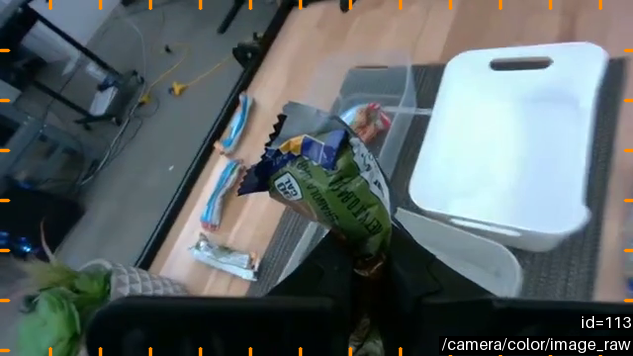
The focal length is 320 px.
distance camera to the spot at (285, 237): 456 mm
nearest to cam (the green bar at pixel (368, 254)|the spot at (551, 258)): the green bar at pixel (368, 254)
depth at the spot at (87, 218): 2630 mm
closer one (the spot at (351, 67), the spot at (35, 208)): the spot at (351, 67)
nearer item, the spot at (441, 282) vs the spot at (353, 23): the spot at (441, 282)
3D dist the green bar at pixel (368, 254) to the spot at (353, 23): 633 mm
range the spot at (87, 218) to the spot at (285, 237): 2879 mm
